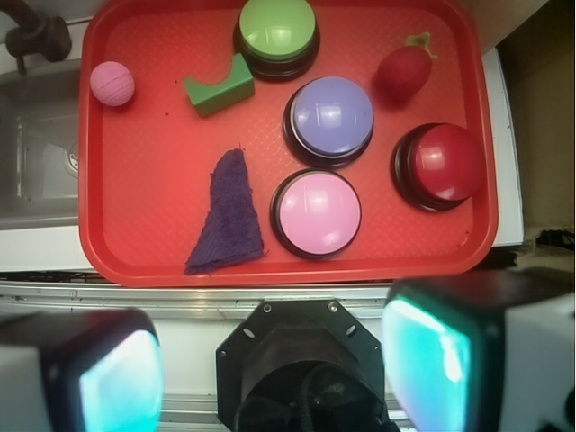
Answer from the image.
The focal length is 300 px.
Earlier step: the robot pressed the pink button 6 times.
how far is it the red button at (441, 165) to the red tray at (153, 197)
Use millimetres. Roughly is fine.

Roughly 275 mm

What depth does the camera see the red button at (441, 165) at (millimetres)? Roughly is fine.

Roughly 262 mm

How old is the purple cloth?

I can't tell the cloth's age from a photo.

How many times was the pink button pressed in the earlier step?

6 times

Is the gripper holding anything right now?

No, the gripper isn't holding anything.

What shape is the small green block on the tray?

It is an arch shape, with a curved notch cut out of one side.

